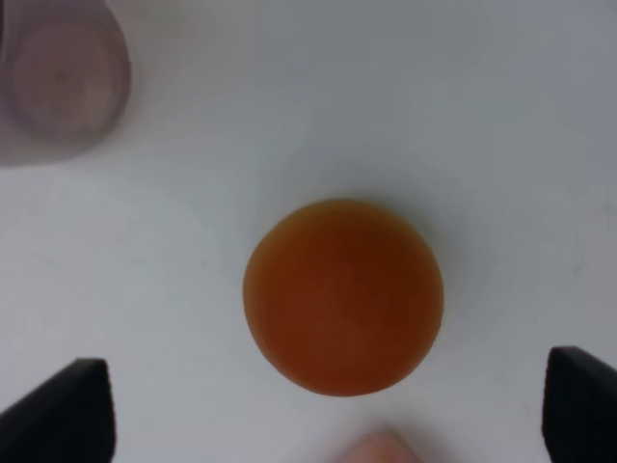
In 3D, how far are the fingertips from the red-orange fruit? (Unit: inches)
2.7 inches.
